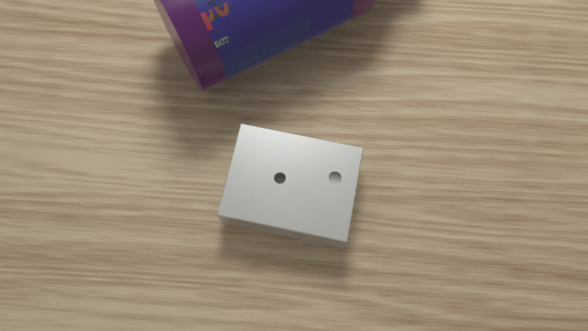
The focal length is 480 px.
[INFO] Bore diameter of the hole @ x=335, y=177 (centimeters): 0.7 centimeters
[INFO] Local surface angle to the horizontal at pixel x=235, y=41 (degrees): 60 degrees
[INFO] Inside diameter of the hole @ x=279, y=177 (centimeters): 0.7 centimeters
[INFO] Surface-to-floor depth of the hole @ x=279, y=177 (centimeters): 0.9 centimeters
